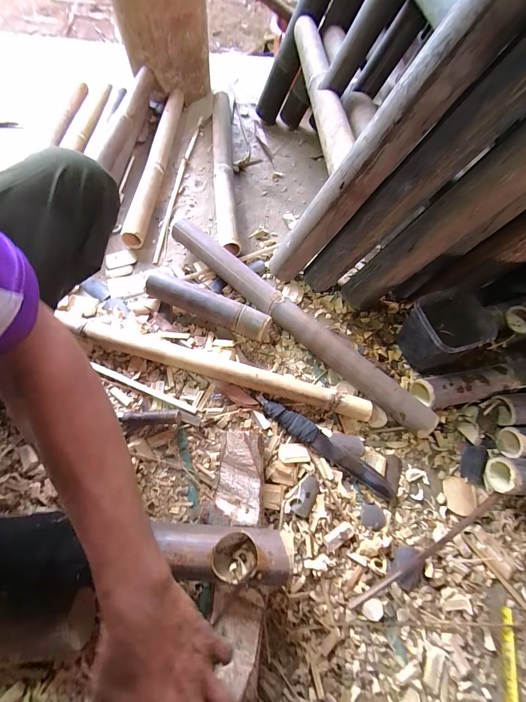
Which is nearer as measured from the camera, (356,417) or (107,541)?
(107,541)

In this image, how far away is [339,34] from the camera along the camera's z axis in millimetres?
674

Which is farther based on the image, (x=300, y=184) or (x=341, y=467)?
(x=300, y=184)

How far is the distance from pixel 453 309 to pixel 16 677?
2.803ft

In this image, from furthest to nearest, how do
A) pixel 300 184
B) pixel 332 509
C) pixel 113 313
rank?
pixel 300 184
pixel 113 313
pixel 332 509

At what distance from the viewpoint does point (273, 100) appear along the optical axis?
0.871m

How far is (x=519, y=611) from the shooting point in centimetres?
43.6

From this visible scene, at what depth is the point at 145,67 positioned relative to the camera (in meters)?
0.887

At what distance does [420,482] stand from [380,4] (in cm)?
79.8

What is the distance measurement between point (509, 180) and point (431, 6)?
0.842ft

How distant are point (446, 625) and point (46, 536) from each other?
1.824 ft

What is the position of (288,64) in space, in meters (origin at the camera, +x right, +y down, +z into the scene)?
(0.067, -0.745, 0.766)

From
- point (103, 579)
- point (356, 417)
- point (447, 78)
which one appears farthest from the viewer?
point (356, 417)

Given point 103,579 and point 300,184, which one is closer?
point 103,579

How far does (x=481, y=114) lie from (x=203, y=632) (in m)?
0.645

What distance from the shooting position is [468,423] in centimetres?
54.2

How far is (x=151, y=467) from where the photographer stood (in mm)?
503

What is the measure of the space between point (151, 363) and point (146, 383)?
4.2 centimetres

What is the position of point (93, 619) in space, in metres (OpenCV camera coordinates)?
(-0.233, 0.369, 0.405)

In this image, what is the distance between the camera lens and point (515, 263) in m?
0.507

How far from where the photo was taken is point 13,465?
0.492 m

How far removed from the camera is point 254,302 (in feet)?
2.006

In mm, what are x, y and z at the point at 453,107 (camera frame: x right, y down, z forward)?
(244, -311, 376)
